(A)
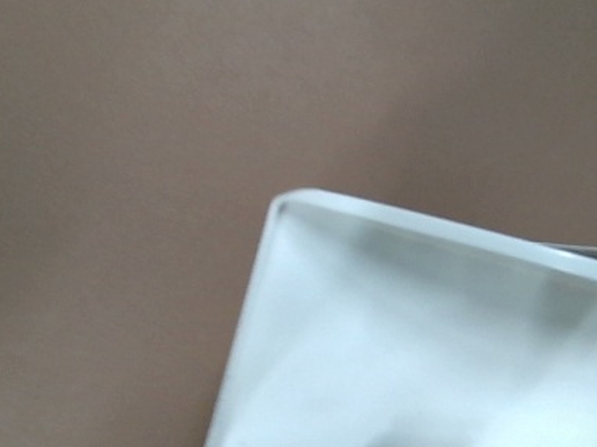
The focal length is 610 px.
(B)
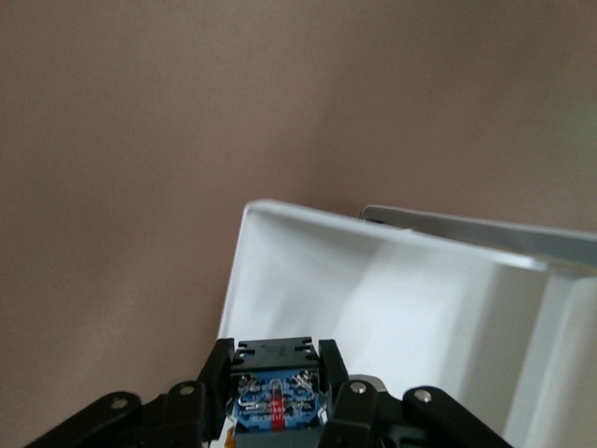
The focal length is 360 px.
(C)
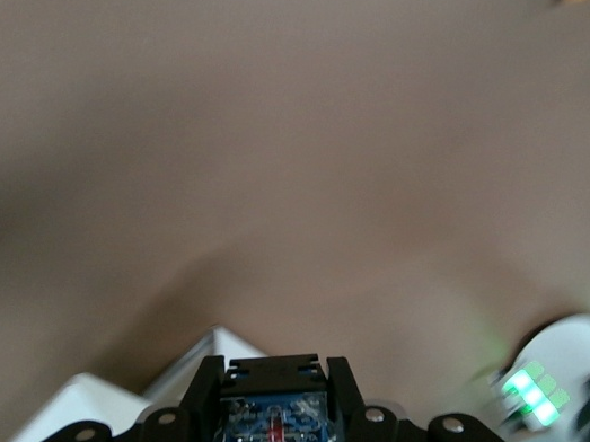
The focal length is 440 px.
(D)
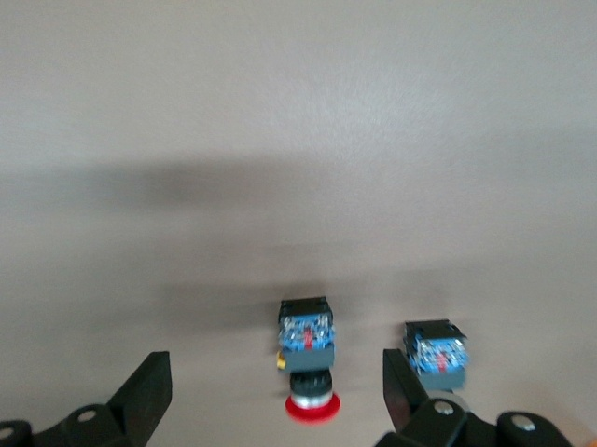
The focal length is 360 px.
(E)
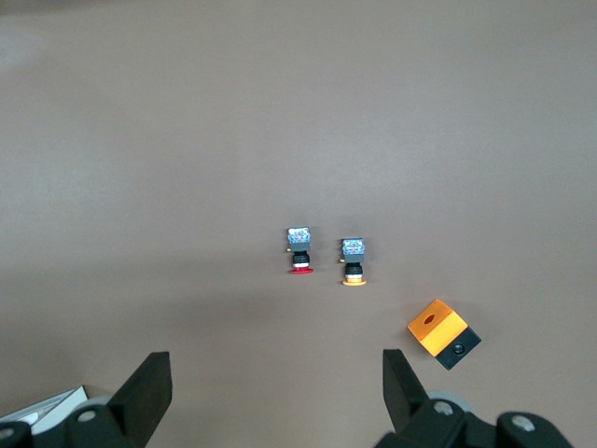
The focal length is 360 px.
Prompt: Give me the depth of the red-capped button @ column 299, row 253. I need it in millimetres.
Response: 593 millimeters

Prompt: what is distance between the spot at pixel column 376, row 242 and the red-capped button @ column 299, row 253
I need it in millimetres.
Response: 132 millimeters

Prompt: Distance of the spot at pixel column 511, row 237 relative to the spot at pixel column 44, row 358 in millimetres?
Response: 844 millimeters

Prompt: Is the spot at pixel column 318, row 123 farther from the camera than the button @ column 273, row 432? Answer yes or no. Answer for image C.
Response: yes

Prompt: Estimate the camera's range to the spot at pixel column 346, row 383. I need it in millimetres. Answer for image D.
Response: 266 millimeters

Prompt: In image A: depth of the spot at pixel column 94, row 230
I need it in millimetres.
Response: 328 millimeters

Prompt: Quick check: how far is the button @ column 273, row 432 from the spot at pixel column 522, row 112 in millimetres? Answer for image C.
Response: 450 millimeters

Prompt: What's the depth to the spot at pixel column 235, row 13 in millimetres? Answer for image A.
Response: 332 millimeters

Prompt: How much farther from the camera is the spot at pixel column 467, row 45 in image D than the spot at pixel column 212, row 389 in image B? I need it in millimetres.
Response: 97 millimeters

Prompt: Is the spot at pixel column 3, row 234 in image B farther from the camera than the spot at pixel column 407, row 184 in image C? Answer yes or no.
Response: no

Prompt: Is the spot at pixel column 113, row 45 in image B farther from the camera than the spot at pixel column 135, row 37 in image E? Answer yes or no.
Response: no

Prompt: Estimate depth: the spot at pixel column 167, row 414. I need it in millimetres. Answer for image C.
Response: 118 millimeters

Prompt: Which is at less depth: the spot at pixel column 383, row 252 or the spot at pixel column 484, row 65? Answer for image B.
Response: the spot at pixel column 383, row 252

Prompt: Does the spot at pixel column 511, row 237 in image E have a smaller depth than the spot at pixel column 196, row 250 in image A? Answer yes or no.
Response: no

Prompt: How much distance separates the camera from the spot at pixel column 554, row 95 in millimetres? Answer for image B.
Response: 396 millimeters

